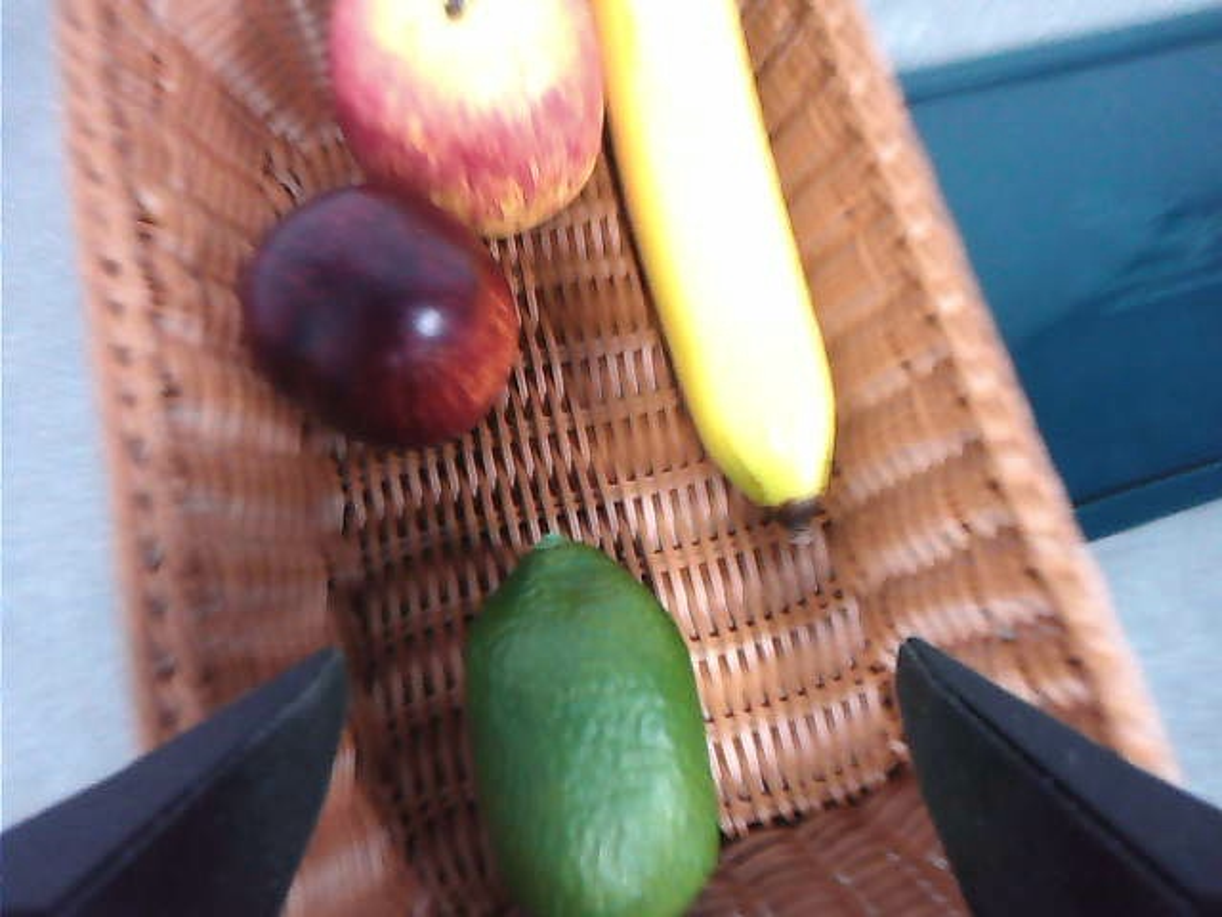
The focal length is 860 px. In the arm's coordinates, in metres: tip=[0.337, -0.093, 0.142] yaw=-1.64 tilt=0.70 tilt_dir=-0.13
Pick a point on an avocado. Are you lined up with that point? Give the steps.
Avocado: pixel (587, 738)
Where the gripper would land if lowered vertically: (618, 699)
Gap right in the image ≈ -0.006 m
Gap up in the image ≈ -0.007 m
Image right, in the arm's axes = (cos(yaw), sin(yaw)) = (cos(-1.64), sin(-1.64)) = (-0.069, -0.998)
Image up, in the arm's axes = (-sin(yaw), cos(yaw)) = (0.998, -0.069)
Move = gap right * image right + gap up * image up = -0.006 * (-0.069, -0.998) + (-0.007) * (0.998, -0.069) = (-0.007, 0.006) m
New position = tip + move = (0.337, -0.093) + (-0.007, 0.006) = (0.330, -0.087) m
Length of the move = sqrt((-0.007)^2 + 0.006^2) = 0.009 m
Lined up (within 0.02 m)? 0.009 < 0.02, so yes
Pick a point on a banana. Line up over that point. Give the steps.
Banana: pixel (724, 247)
Where the gripper would land if lowered vertically: (618, 699)
Gap right in the image ≈ 0.027 m
Gap up in the image ≈ 0.112 m
Image right, in the arm's axes = (cos(yaw), sin(yaw)) = (cos(-1.64), sin(-1.64)) = (-0.069, -0.998)
Image up, in the arm's axes = (-sin(yaw), cos(yaw)) = (0.998, -0.069)
Move = gap right * image right + gap up * image up = 0.027 * (-0.069, -0.998) + 0.112 * (0.998, -0.069) = (0.110, -0.035) m
New position = tip + move = (0.337, -0.093) + (0.110, -0.035) = (0.447, -0.128) m
Length of the move = sqrt(0.110^2 + (-0.035)^2) = 0.115 m
Lined up before moving (within 0.02 m)? 0.115 >= 0.02, so no
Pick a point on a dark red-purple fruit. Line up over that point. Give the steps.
Dark red-purple fruit: pixel (382, 312)
Where the gripper would land if lowered vertically: (618, 699)
Gap right in the image ≈ -0.052 m
Gap up in the image ≈ 0.082 m
Image right, in the arm's axes = (cos(yaw), sin(yaw)) = (cos(-1.64), sin(-1.64)) = (-0.069, -0.998)
Image up, in the arm's axes = (-sin(yaw), cos(yaw)) = (0.998, -0.069)
Move = gap right * image right + gap up * image up = -0.052 * (-0.069, -0.998) + 0.082 * (0.998, -0.069) = (0.085, 0.046) m
New position = tip + move = (0.337, -0.093) + (0.085, 0.046) = (0.422, -0.047) m
Length of the move = sqrt(0.085^2 + 0.046^2) = 0.097 m
Lined up before moving (within 0.02 m)? 0.097 >= 0.02, so no
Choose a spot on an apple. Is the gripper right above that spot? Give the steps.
Apple: pixel (466, 94)
Where the gripper would land if lowered vertically: (618, 699)
Gap right in the image ≈ -0.035 m
Gap up in the image ≈ 0.135 m
Image right, in the arm's axes = (cos(yaw), sin(yaw)) = (cos(-1.64), sin(-1.64)) = (-0.069, -0.998)
Image up, in the arm's axes = (-sin(yaw), cos(yaw)) = (0.998, -0.069)
Move = gap right * image right + gap up * image up = -0.035 * (-0.069, -0.998) + 0.135 * (0.998, -0.069) = (0.137, 0.026) m
New position = tip + move = (0.337, -0.093) + (0.137, 0.026) = (0.474, -0.067) m
Length of the move = sqrt(0.137^2 + 0.026^2) = 0.139 m
Lined up (within 0.02 m)? 0.139 >= 0.02, so no
